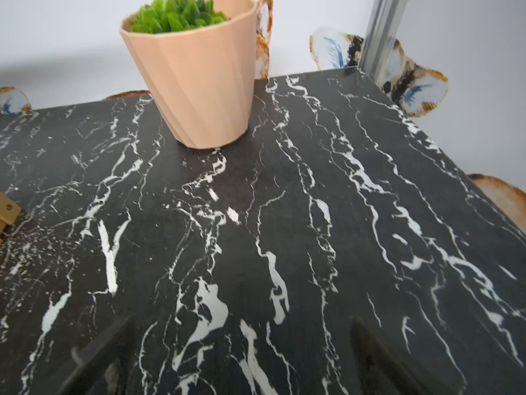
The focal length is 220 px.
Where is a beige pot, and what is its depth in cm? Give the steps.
Pixel: (197, 66)
Opposite edges: (190, 30), (210, 147)
Size in pixels = √((210 - 190)² + (147 - 30)²) = 119 px
Physical size ≈ 11.4 cm
Depth = focal length · physical size / size in pixels = 220 · 11.4 / 119 = 21.1 cm
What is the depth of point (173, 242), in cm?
20.4
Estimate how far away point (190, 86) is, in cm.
21.0
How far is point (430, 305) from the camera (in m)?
0.154
